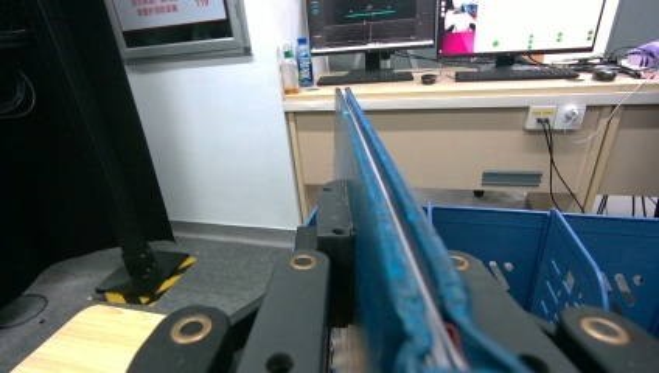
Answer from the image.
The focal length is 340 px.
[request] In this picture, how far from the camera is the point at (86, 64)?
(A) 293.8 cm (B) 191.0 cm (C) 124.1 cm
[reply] C
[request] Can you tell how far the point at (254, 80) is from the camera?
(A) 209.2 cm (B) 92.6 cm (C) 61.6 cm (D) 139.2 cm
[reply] D
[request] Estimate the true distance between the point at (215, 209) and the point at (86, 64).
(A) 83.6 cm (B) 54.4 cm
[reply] A
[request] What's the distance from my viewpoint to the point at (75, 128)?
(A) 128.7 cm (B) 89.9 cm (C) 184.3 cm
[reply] A
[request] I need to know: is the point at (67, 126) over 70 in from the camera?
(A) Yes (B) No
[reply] B
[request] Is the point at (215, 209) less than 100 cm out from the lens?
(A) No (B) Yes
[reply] A
